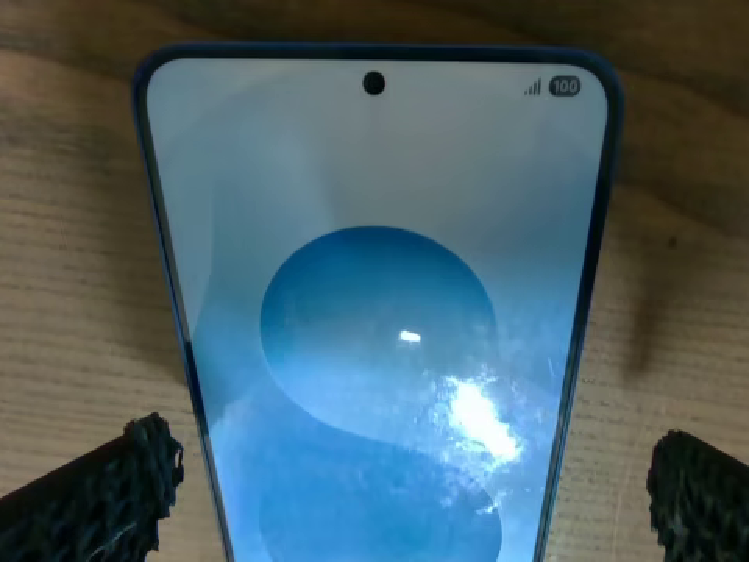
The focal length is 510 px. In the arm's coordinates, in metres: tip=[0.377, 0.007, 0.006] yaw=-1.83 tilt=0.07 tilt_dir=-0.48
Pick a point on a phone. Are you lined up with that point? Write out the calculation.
Phone: at (379, 177)
Spot straight below the gripper: (407, 435)
Offset right in the image ≈ -0.005 m
Offset up in the image ≈ 0.053 m
Image right, in the arm's axes = (cos(yaw), sin(yaw)) = (cos(-1.83), sin(-1.83)) = (-0.256, -0.967)
Image up, in the arm's axes = (-sin(yaw), cos(yaw)) = (0.967, -0.256)
Move = offset right × image right + offset up × image up = -0.005 × (-0.256, -0.967) + 0.053 × (0.967, -0.256) = (0.053, -0.009) m
Target = tip + move = (0.377, 0.007) + (0.053, -0.009) = (0.430, -0.002) m
Length of the move = √(0.053² + (-0.009)²) = 0.054 m
Lined up (within 0.02 m)? 0.054 ≥ 0.02, so no
